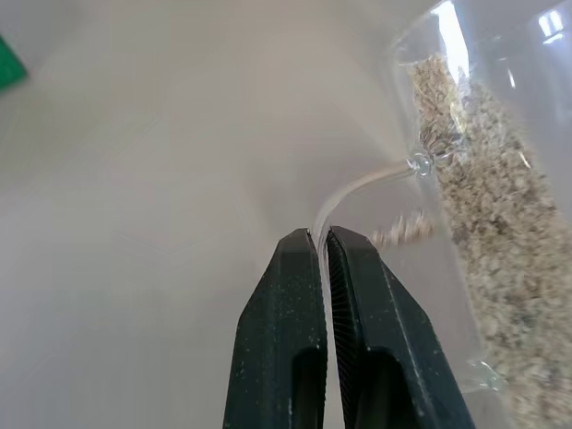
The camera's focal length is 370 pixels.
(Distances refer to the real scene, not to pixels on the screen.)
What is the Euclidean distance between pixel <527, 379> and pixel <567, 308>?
2.3 cm

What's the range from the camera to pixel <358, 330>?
6.2 cm

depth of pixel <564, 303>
9.9 cm

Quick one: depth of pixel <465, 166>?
11.4 cm

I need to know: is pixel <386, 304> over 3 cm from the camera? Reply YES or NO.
YES

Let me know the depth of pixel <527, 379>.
9.7 cm

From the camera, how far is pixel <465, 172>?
11.4 cm

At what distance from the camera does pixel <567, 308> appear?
9.8 cm

